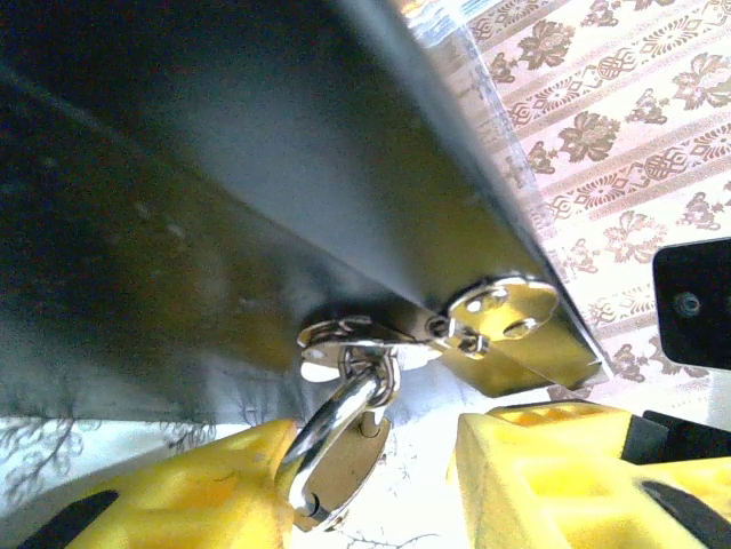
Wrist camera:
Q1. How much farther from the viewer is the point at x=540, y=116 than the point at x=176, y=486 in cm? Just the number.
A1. 52.2

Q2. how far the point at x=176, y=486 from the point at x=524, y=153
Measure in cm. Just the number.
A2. 61.5

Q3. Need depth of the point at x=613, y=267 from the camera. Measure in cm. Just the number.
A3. 55.0

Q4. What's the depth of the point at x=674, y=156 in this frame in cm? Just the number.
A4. 52.5

